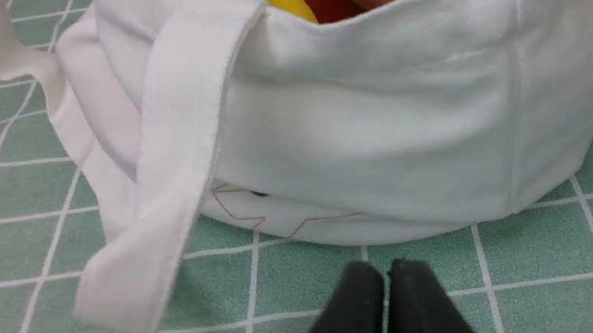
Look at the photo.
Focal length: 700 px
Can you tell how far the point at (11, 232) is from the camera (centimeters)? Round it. I'd estimate 34 centimeters.
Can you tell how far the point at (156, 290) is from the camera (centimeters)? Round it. I'd estimate 20 centimeters.
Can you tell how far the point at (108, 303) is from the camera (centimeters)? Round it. I'd estimate 21 centimeters.
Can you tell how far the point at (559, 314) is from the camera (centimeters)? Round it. I'd estimate 24 centimeters.
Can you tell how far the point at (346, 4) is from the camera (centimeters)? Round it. I'd estimate 32 centimeters.
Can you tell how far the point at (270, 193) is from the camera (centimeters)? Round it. I'd estimate 25 centimeters.
